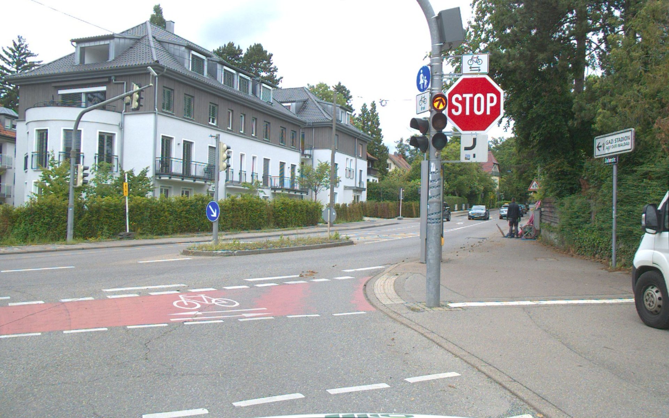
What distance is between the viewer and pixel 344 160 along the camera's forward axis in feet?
207

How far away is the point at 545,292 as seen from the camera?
33.2 ft

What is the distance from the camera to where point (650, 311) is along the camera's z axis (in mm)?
7570

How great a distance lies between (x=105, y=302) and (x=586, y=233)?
13.3m

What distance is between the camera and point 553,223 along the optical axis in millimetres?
21603

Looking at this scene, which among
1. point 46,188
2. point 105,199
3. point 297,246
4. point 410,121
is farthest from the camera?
point 46,188

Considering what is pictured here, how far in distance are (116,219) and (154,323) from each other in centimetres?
2142

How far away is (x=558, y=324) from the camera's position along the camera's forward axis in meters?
7.51

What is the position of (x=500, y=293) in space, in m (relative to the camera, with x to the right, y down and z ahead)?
(2.89, 1.50, 10.14)

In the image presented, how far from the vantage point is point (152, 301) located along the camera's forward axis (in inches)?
353

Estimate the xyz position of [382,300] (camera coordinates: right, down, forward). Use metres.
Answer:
(0.73, 1.54, 9.58)

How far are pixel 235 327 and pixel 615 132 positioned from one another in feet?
34.4

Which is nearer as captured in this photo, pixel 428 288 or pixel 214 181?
pixel 428 288

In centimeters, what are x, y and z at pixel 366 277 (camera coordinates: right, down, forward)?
(59, 153, 1247)

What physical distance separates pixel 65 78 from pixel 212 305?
34.8 m

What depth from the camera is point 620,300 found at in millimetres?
9481

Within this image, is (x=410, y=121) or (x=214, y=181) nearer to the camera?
(x=410, y=121)

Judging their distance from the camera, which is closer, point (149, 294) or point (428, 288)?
point (149, 294)

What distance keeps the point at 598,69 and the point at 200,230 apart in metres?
21.3

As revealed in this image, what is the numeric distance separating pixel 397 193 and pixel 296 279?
5220 cm

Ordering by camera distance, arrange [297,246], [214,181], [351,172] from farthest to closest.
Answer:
[351,172], [214,181], [297,246]

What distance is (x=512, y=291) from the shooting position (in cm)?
1044

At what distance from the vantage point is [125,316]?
7706mm
